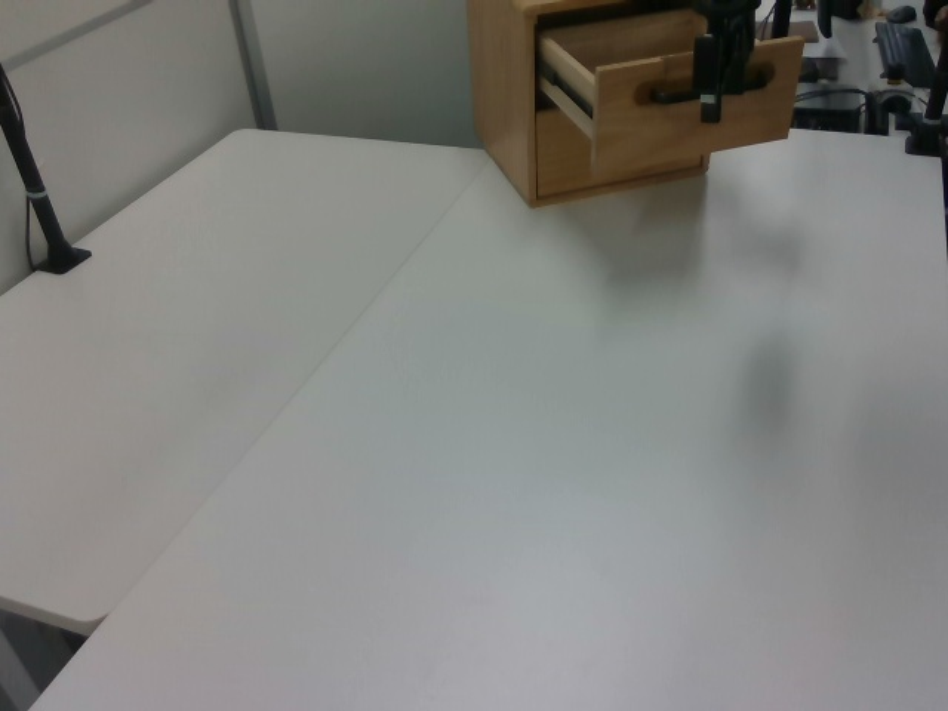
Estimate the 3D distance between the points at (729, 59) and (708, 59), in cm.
3.8
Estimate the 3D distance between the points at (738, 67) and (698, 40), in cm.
13.0
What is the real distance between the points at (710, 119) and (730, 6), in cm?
12.3
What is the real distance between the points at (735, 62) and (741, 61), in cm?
0.7
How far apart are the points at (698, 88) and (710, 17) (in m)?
0.076
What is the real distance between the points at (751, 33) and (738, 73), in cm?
4.7
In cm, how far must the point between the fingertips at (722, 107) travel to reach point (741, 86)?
4.6
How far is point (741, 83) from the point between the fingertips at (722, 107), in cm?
4.7
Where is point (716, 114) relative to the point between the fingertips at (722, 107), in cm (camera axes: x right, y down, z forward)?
-1.9, 2.0, -4.3
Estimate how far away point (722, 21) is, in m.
0.992
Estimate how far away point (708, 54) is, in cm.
98.7
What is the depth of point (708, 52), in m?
0.986
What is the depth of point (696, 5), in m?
1.006
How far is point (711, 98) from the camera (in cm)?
102.6
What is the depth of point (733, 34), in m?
1.014
